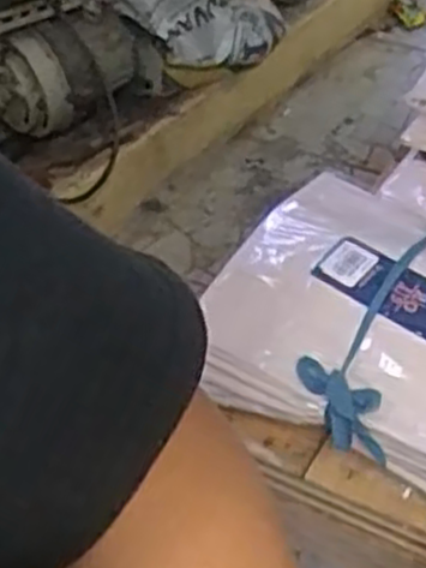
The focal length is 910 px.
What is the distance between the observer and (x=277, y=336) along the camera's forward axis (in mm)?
662

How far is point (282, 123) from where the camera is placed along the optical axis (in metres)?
1.73

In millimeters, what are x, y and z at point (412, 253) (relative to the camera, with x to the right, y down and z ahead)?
(147, -22, 672)

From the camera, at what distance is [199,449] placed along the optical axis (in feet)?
0.99

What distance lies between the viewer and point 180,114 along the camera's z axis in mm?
1591

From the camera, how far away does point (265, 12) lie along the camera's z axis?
5.457 ft

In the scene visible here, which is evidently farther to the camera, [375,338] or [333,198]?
[333,198]

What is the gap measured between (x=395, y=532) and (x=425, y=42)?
1499 mm

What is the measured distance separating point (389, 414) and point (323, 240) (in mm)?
150

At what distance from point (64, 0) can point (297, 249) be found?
2.717ft

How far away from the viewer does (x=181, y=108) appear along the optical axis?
1.58 m

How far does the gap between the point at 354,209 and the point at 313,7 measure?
1189 mm

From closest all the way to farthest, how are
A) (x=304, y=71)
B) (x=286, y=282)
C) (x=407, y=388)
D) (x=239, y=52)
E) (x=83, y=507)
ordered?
(x=83, y=507) < (x=407, y=388) < (x=286, y=282) < (x=239, y=52) < (x=304, y=71)

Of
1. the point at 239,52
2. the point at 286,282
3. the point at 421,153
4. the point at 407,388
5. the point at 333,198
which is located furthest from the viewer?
the point at 239,52

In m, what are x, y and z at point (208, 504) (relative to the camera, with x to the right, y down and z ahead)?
(-0.001, 0.066, 0.287)

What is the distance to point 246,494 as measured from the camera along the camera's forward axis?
29.4 cm

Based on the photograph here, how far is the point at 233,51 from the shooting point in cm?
155.9

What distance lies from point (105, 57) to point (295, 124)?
45.4 centimetres

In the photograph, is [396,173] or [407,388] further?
[396,173]

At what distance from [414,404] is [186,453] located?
0.33m

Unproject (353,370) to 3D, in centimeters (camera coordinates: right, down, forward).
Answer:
(9.6, 5.8, 62.8)

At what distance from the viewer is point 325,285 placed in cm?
66.2

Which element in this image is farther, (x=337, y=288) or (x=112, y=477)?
(x=337, y=288)
